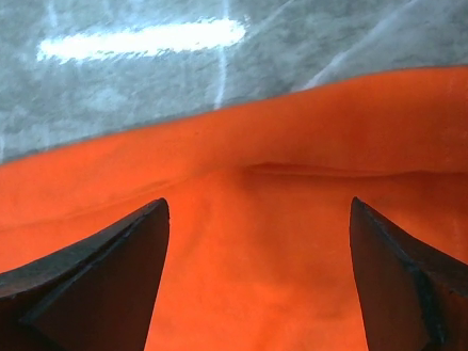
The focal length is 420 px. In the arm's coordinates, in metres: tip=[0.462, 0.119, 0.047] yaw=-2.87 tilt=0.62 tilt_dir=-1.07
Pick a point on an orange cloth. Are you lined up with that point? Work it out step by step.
Orange cloth: pixel (257, 334)
Where the gripper would land, going straight down: (272, 180)
Gap right in the image ≈ -0.008 m
Gap up in the image ≈ -0.080 m
Image right, in the arm's axes = (cos(yaw), sin(yaw)) = (cos(-2.87), sin(-2.87)) = (-0.963, -0.268)
Image up, in the arm's axes = (-sin(yaw), cos(yaw)) = (0.268, -0.963)
Move = gap right × image right + gap up × image up = -0.008 × (-0.963, -0.268) + (-0.080) × (0.268, -0.963) = (-0.014, 0.079) m
Target = tip + move = (0.462, 0.119) + (-0.014, 0.079) = (0.448, 0.198) m
Length of the move = √((-0.014)² + 0.079²) = 0.080 m
Lined up (within 0.02 m)? 0.080 ≥ 0.02, so no
